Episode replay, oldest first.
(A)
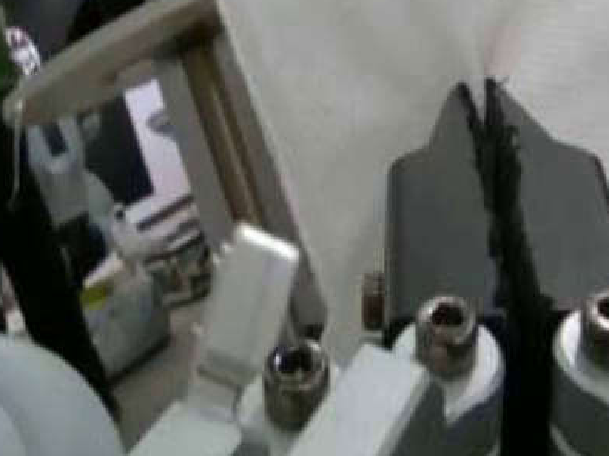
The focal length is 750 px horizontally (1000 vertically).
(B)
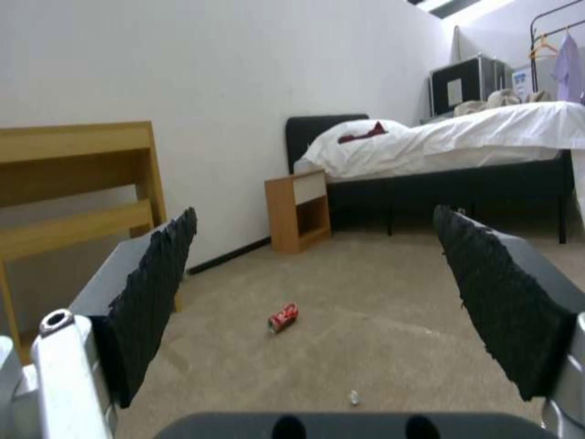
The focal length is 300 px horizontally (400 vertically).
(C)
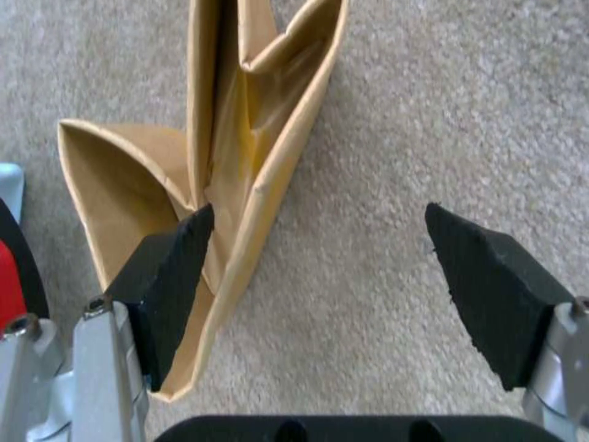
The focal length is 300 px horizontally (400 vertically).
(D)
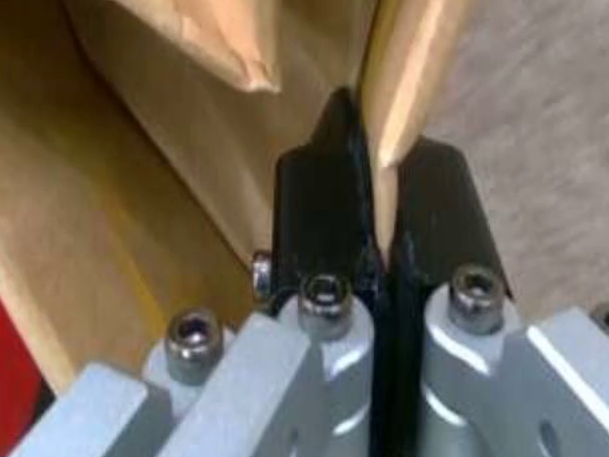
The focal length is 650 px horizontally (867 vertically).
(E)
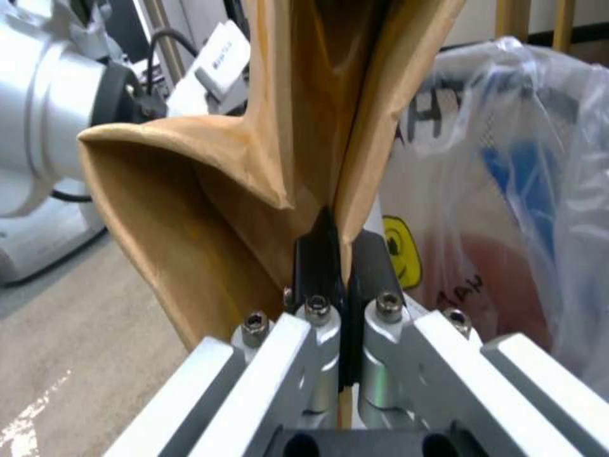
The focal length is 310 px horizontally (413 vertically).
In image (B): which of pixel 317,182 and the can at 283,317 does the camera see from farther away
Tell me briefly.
Pixel 317,182, it's more distant.

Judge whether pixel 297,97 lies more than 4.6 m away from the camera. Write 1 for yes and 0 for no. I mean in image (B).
0

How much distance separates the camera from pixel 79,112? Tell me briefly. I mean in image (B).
Roughly 1.797 m from the viewpoint.

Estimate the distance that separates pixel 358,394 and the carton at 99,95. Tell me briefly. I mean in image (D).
Approximately 0.082 m.

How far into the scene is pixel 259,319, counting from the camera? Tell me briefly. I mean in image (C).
It's 0.187 m away.

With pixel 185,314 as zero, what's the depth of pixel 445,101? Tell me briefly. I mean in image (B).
Something like 3.691 m.

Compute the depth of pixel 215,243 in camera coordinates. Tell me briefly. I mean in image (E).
It's 0.129 m away.

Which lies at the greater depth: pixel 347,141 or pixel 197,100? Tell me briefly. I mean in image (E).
Pixel 197,100, by depth.

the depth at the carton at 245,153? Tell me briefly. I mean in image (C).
About 0.146 m.

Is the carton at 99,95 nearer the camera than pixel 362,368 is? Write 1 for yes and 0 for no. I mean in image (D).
0

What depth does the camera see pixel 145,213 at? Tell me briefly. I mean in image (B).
Roughly 1.587 m from the viewpoint.

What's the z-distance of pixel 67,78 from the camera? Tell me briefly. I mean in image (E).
About 0.195 m from the camera.

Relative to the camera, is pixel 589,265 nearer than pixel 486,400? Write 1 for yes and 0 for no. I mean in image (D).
0

